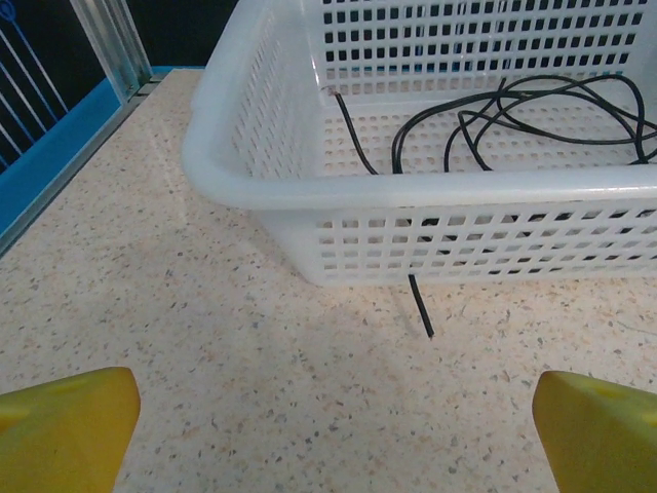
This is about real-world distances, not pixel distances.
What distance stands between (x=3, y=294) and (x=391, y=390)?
240 millimetres

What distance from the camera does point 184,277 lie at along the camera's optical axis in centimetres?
24.4

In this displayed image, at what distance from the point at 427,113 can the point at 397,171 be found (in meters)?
0.090

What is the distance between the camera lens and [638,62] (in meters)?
0.321

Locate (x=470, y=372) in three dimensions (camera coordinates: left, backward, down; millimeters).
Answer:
(-69, -193, 61)

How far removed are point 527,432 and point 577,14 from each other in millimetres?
315

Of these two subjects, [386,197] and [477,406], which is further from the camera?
[477,406]

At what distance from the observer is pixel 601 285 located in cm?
22.2

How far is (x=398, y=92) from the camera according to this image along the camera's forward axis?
34.3 cm

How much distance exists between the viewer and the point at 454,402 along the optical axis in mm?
185

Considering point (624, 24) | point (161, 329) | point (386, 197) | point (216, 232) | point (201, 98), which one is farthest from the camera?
point (624, 24)

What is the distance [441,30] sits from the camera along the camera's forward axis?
319 mm

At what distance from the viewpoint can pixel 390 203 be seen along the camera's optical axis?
0.129 meters

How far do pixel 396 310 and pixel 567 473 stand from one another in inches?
5.46

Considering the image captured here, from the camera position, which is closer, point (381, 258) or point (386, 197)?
point (386, 197)

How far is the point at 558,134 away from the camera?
307 millimetres

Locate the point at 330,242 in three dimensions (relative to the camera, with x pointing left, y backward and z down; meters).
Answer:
(-0.001, -0.175, -0.001)
